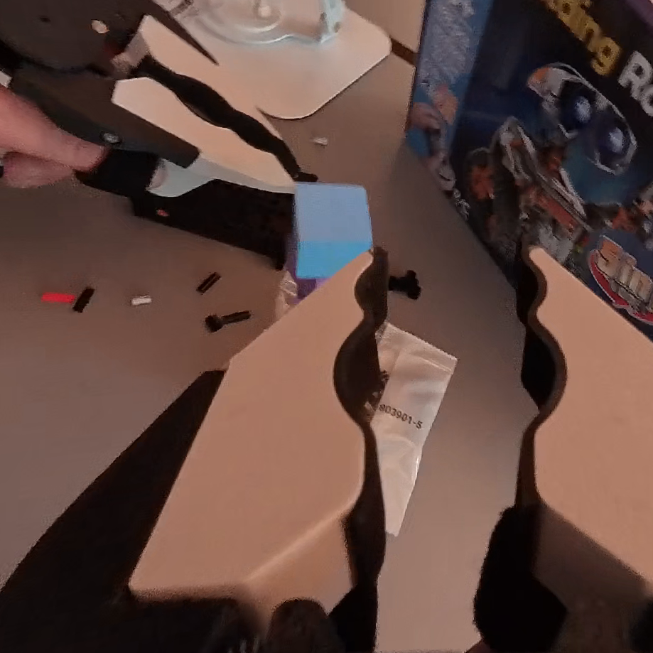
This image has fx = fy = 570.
**Question:** For this image, determine the depth of the point at (547, 168).
**Answer:** I'd estimate 32 centimeters.

**Question:** Please determine how far apart the point at (84, 42) and the point at (250, 65) are.
**Answer:** Close to 26 centimeters.

**Question:** For this image, determine the depth of the point at (470, 8).
**Answer:** Approximately 33 centimeters.

**Question:** Find the depth of the point at (510, 82).
**Answer:** Roughly 32 centimeters from the viewpoint.

**Question:** What is the distance between the camera and the point at (250, 65)?
**Answer:** About 50 centimeters from the camera.

**Question:** What's the depth to the point at (349, 57)?
**Answer:** Around 52 centimeters.

